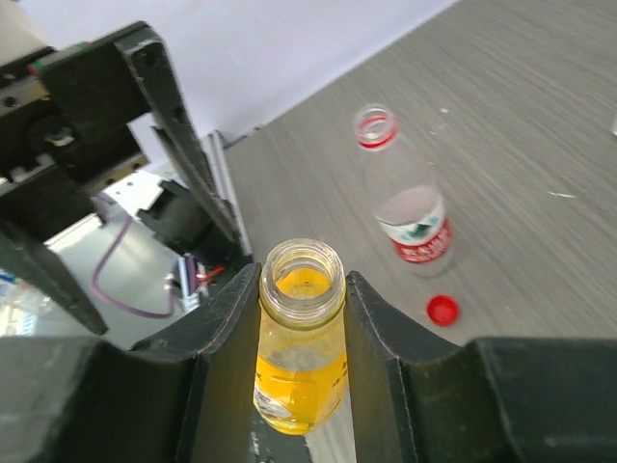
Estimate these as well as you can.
If you subtract the horizontal image position of the red cap at (442, 309) from that of the juice bottle at (301, 373), measured from the left edge, is the result positive? Return JSON. Answer: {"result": "no"}
If depth is the z coordinate along the optical axis, pointing away from the lens, is the depth of the red cap at (442, 309) higher than that of the juice bottle at (301, 373)? Return JSON. Answer: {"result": "yes"}
Suppose we store range-from-camera for the red cap at (442, 309) and the juice bottle at (301, 373). Which gets the maximum of the two ranges, the red cap at (442, 309) or the juice bottle at (301, 373)? Return JSON. Answer: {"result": "the red cap"}
Suppose something hits the red cap at (442, 309) on the side opposite the juice bottle at (301, 373). Does the red cap at (442, 309) move left or right in the image? Return JSON. Answer: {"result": "left"}
